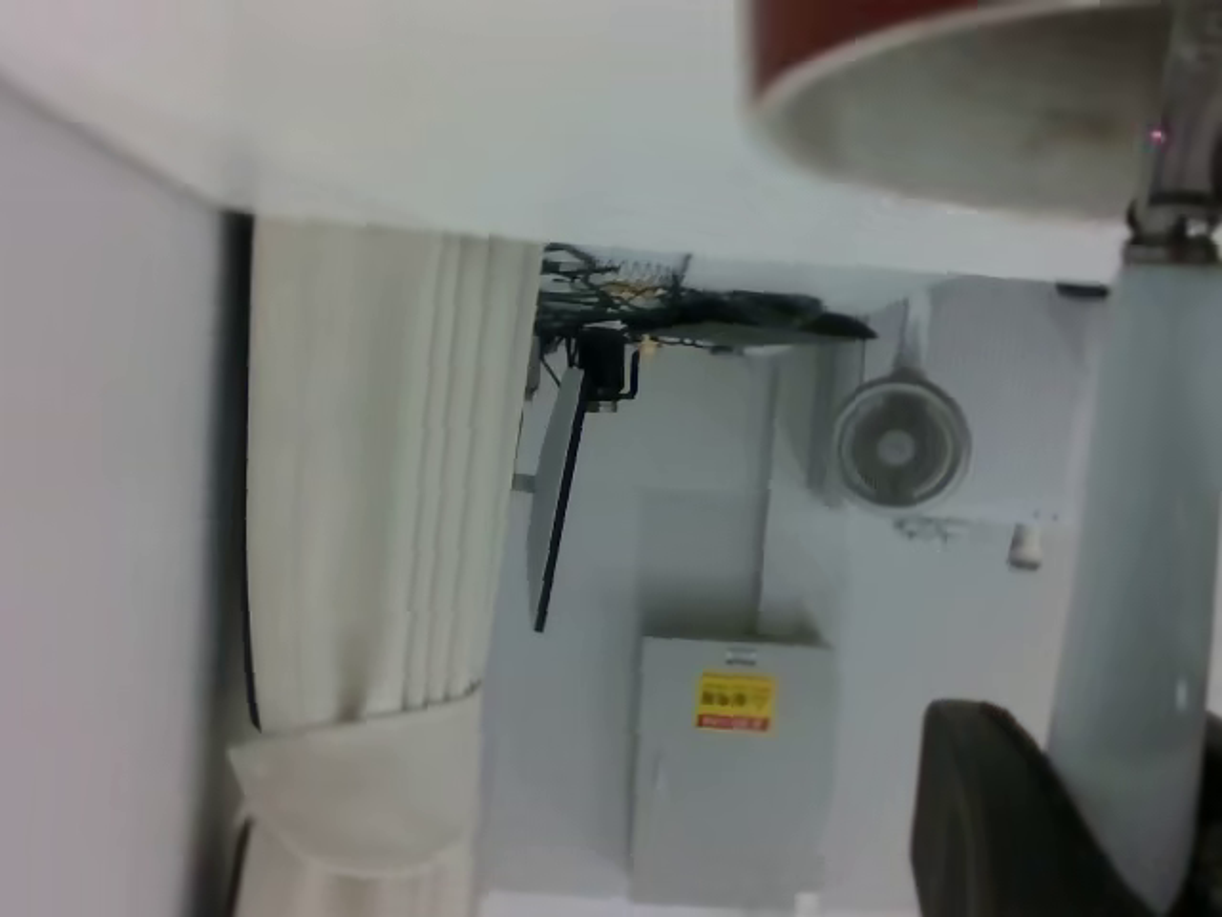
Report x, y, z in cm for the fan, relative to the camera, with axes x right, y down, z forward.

(80.5, -6.4, 313.3)

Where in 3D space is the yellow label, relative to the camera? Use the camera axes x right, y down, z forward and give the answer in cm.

(40.8, 72.0, 357.1)

